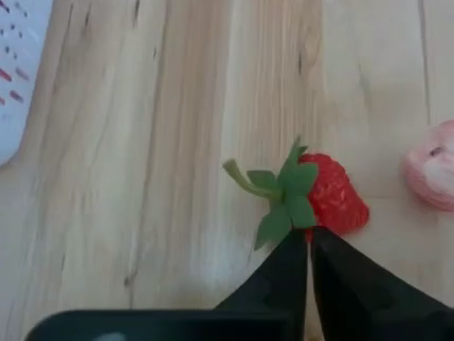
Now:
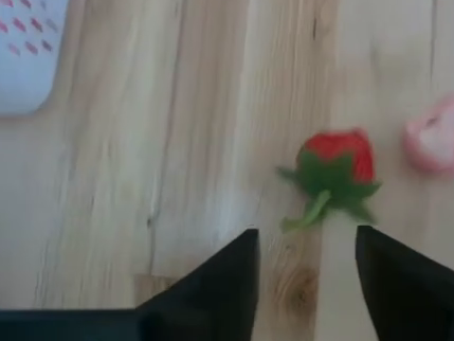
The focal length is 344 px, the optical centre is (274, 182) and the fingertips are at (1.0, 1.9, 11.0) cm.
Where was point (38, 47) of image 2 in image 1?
[6, 98]
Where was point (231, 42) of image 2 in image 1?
[212, 80]
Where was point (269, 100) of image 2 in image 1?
[255, 138]
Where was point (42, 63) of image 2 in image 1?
[10, 114]
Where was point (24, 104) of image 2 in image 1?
out of view
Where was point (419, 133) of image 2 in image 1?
[423, 164]
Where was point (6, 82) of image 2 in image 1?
out of view
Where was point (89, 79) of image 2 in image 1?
[62, 130]
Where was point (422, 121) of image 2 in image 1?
[425, 150]
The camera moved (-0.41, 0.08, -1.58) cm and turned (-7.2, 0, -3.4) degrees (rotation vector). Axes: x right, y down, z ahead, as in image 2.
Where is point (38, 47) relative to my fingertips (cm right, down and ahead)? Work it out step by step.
Match in image 1: (6, 98)
Lens distortion: small
With the camera's turn undone = (6, 98) rotated by (7.2, 0, 3.4) degrees = (1, 34)
Shift in x = 1 − 38 = -37 px
Pixels from centre = 1 − 274 = -273 px
Depth = (focal length × move right − pixels from centre × move ahead) ÷ shift = (344 × (-0.41) − (-273) × (-1.58)) ÷ (-37) = (-141.04 − 431.34) ÷ (-37) = -572.38 ÷ (-37) = 15.5 cm
Right of the camera ≈ -10.8 cm
Down from the camera ≈ -6.2 cm
Offset = (right, down, depth) − fingertips = (-10.8, -6.2, 15.5) − (1.0, 1.9, 11.0) = (-11.8, -8.1, 4.5) cm
Would the fingertips close on that exact spot? no
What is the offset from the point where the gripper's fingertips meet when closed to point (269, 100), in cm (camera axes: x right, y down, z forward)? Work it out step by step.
Match in image 1: (255, 138)
Lens distortion: small
With the camera's turn undone = (255, 138) rotated by (7.2, 0, 3.4) degrees = (259, 92)
Shift in x = 259 − 269 = -10 px
Pixels from centre = 259 − 274 = -15 px
Depth = (focal length × move right − pixels from centre × move ahead) ÷ shift = (344 × (-0.41) − (-15) × (-1.58)) ÷ (-10) = (-141.04 − 23.7) ÷ (-10) = -164.74 ÷ (-10) = 16.5 cm
Right of the camera = (x − centre x) × depth ÷ focal length = (269 − 274) × 16.5 ÷ 344 = -0.2 cm
Down from the camera = (y − centre y) × depth ÷ focal length = (100 − 182) × 16.5 ÷ 344 = -3.9 cm
Offset = (right, down, depth) − fingertips = (-0.2, -3.9, 16.5) − (1.0, 1.9, 11.0) = (-1.2, -5.8, 5.5) cm
Would the fingertips close on that exact spot? no
